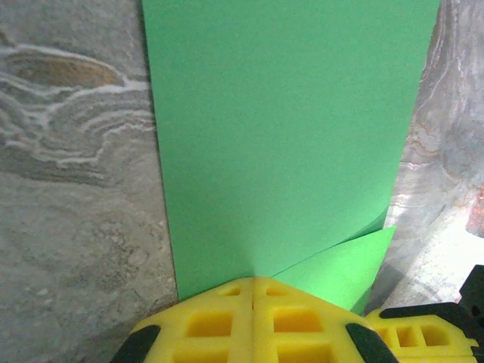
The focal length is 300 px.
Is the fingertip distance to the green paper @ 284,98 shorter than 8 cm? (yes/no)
Yes.

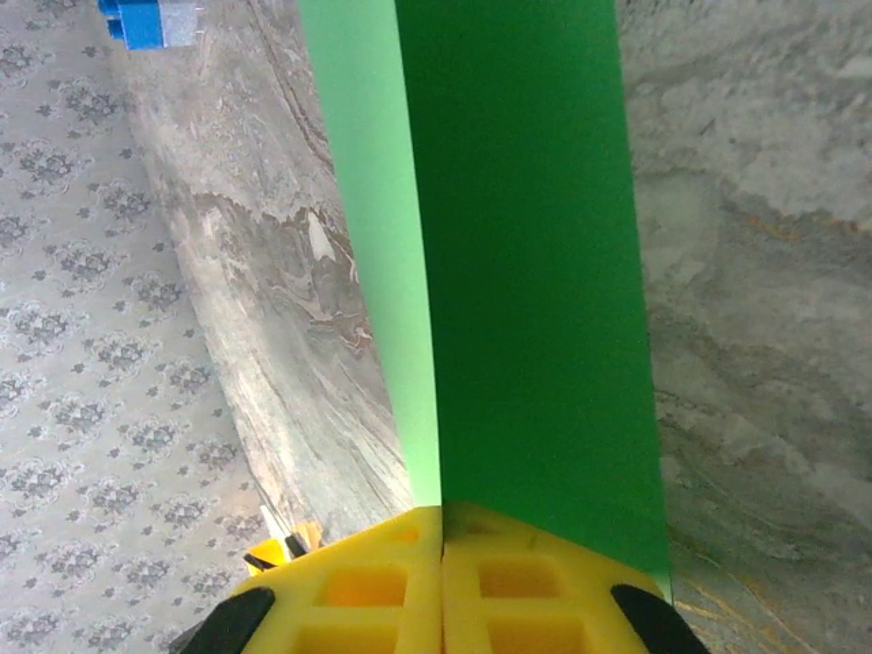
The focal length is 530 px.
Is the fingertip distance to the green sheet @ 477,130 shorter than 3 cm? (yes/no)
No.

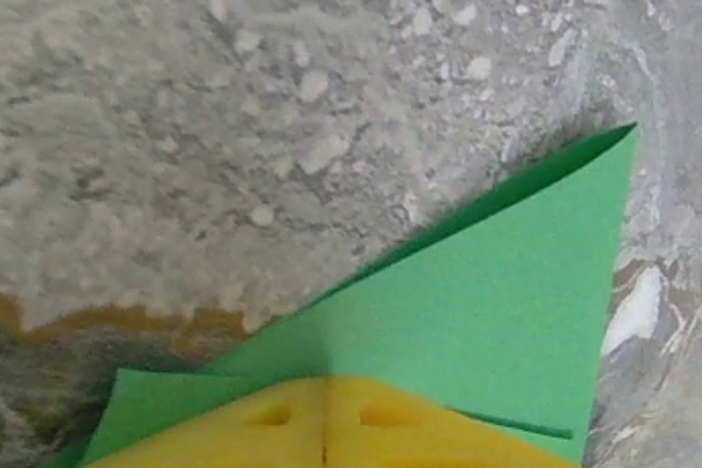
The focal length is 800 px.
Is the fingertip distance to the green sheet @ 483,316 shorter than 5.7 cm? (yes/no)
Yes.

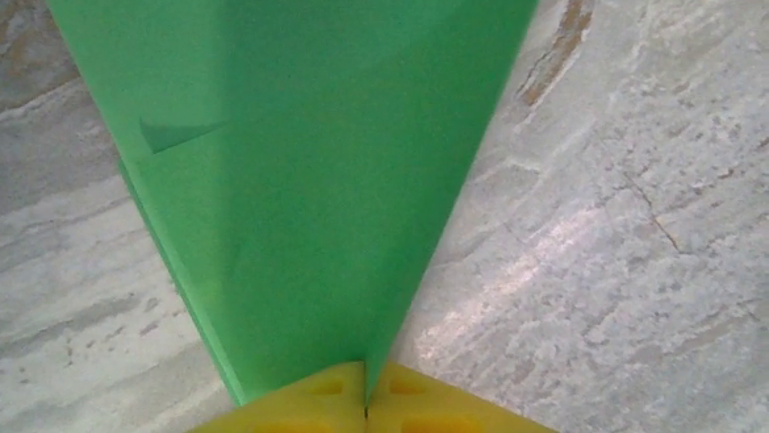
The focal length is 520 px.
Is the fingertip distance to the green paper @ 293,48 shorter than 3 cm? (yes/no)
No.

